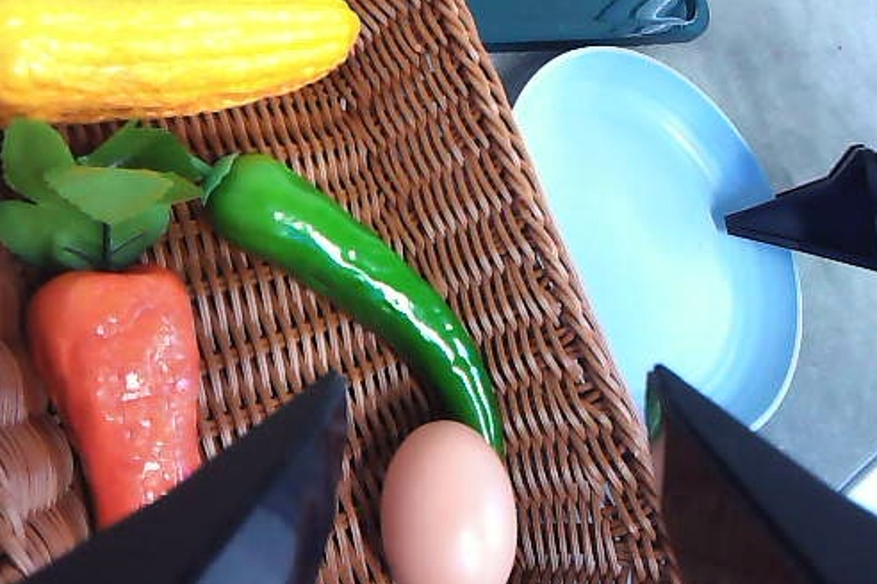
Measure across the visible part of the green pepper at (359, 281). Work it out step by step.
Physical span: about 12.2 cm
Opposite edges: (214, 167), (492, 386)
Span in pixels = sqrt((492 - 214)^2 + (386 - 167)^2) = 354 px
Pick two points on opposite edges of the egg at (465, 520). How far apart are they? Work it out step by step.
Physical span: about 4.3 cm
Opposite edges: (382, 520), (516, 520)
Span in pixels = 516 - 382 = 134 px
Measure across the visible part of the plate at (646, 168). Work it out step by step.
Physical span: about 20.5 cm
Opposite edges: (597, 48), (758, 427)
Span in pixels = sqrt((758 - 597)^2 + (427 - 48)^2) = 412 px
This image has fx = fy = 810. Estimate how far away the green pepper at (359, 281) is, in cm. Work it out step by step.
Distance from the camera = focal length * physical span / span in pixels = 810 * 12.2 / 354 = 27.9 cm
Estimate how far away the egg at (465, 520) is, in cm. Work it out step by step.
Distance from the camera = focal length * physical span / span in pixels = 810 * 4.3 / 134 = 26.0 cm
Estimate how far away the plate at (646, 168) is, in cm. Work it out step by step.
Distance from the camera = focal length * physical span / span in pixels = 810 * 20.5 / 412 = 40.3 cm
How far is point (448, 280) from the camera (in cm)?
31.6
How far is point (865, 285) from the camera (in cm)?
53.9
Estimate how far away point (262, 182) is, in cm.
26.2
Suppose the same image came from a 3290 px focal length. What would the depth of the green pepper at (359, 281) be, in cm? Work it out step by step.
Distance from the camera = focal length * physical span / span in pixels = 3290 * 12.2 / 354 = 113.4 cm
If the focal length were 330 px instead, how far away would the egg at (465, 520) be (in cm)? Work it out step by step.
Distance from the camera = focal length * physical span / span in pixels = 330 * 4.3 / 134 = 10.6 cm
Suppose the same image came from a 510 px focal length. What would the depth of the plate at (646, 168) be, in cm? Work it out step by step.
Distance from the camera = focal length * physical span / span in pixels = 510 * 20.5 / 412 = 25.4 cm
